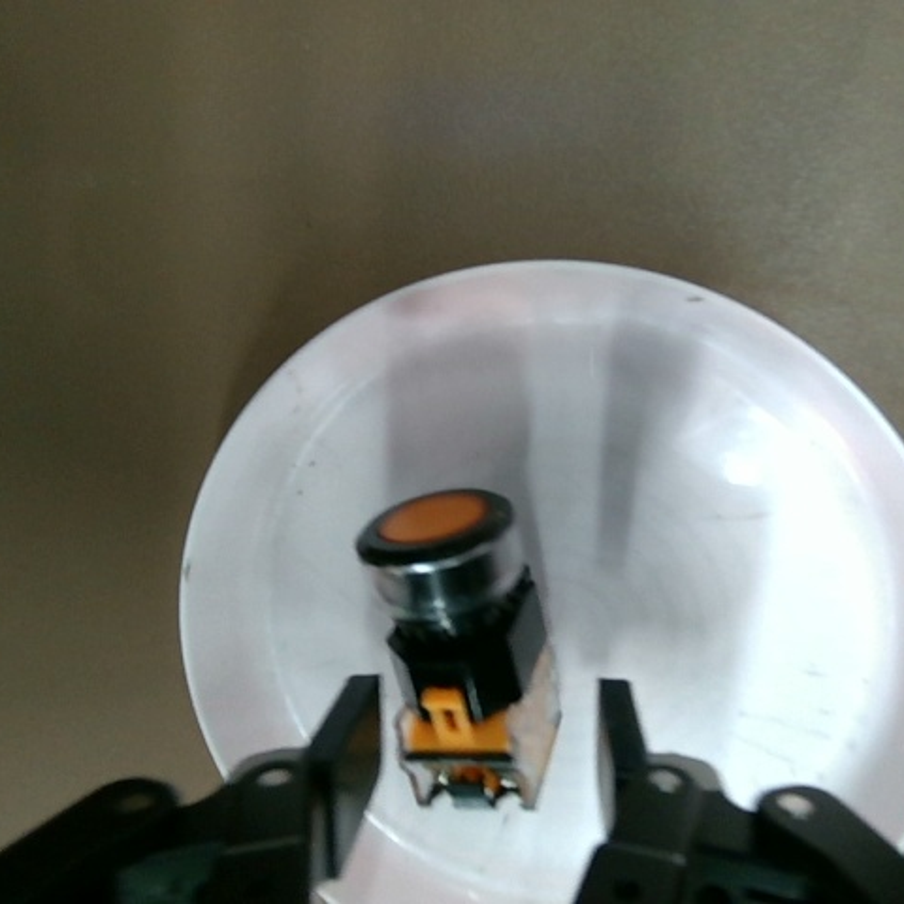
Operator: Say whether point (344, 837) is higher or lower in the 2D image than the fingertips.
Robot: Lower.
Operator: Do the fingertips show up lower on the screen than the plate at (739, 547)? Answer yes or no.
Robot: Yes.
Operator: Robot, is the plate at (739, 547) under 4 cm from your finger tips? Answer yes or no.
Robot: No.
